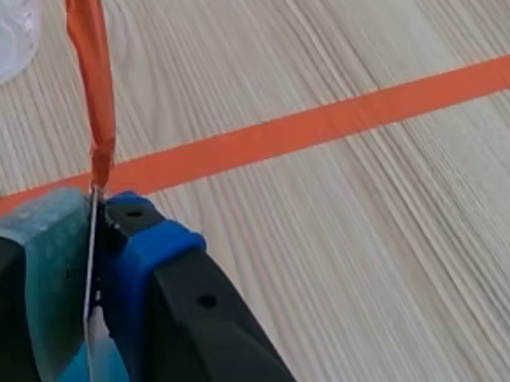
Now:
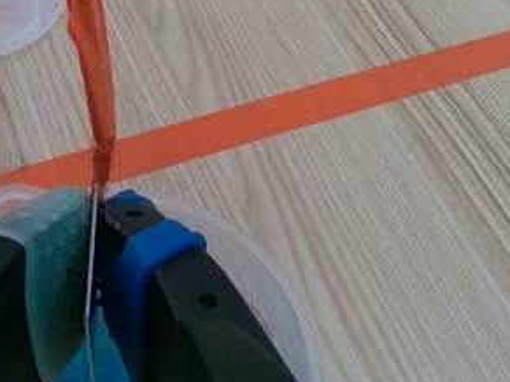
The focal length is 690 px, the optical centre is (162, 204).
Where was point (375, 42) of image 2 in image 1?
[324, 81]
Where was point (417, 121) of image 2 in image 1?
[357, 156]
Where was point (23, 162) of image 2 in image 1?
[0, 193]
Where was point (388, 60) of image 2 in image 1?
[334, 99]
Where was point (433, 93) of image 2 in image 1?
[374, 131]
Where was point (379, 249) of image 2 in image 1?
[317, 277]
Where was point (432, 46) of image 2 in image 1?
[375, 86]
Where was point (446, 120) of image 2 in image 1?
[383, 157]
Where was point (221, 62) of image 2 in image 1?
[182, 99]
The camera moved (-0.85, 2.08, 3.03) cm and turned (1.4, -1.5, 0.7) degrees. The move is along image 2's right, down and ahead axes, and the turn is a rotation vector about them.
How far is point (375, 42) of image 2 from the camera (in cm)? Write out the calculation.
Match in image 1: (324, 81)
Lens distortion: small
Corrected for the turn = (324, 81) rotated by (-1.4, 1.5, -0.7) degrees = (341, 96)
Parallax in y = 96 − 42 = 54 px
Pixels from centre = 96 − 204 = -108 px
Depth = (focal length × move down − pixels from centre × move ahead) ÷ parallax = (690 × 2.08 − (-108) × 3.03) ÷ 54 = (1435.2 − (-327.24)) ÷ 54 = 1762.44 ÷ 54 = 32.6 cm
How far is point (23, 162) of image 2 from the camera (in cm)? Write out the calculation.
Match in image 1: (0, 193)
Lens distortion: small
Corrected for the turn = (0, 193) rotated by (-1.4, 1.5, -0.7) degrees = (19, 212)
Parallax in y = 212 − 162 = 50 px
Pixels from centre = 212 − 204 = 8 px
Depth = (focal length × move down − pixels from centre × move ahead) ÷ parallax = (690 × 2.08 − 8 × 3.03) ÷ 50 = (1435.2 − 24.24) ÷ 50 = 1410.96 ÷ 50 = 28.2 cm
